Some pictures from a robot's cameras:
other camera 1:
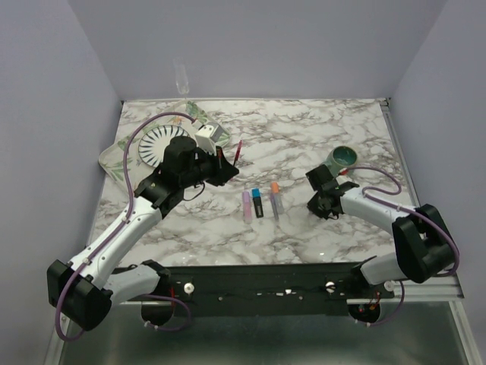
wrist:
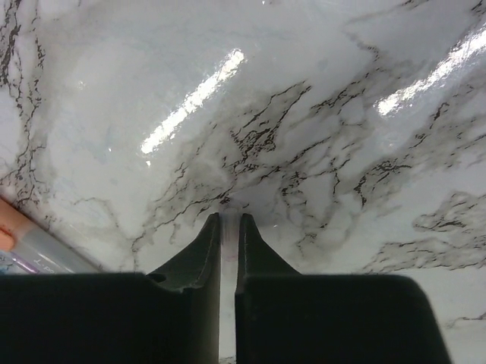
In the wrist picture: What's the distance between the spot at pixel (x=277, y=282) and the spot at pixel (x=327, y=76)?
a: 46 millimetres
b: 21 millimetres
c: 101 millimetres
c
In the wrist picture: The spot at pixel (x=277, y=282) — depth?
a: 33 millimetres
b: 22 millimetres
a
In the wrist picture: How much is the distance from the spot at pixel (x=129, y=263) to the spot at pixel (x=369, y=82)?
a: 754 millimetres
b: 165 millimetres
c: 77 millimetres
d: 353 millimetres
b
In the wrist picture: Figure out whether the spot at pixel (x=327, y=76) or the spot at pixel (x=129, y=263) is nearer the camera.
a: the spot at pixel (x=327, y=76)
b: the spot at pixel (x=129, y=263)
a
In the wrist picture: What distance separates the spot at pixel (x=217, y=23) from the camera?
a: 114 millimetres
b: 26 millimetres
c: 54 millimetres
a
